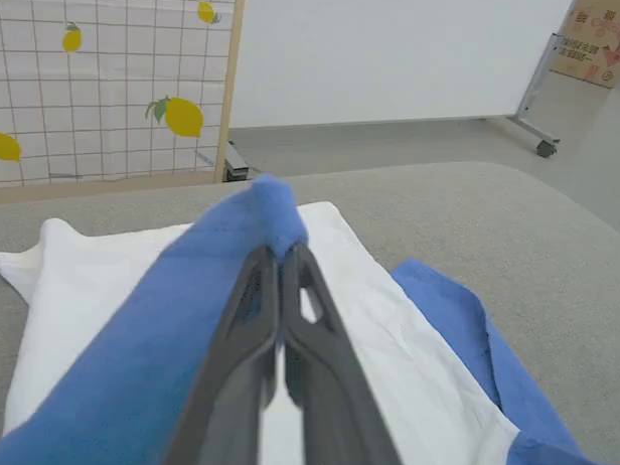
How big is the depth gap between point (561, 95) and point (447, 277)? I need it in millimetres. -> 1866 millimeters
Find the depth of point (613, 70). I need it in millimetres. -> 2595 millimeters
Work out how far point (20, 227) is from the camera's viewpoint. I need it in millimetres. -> 412 millimeters
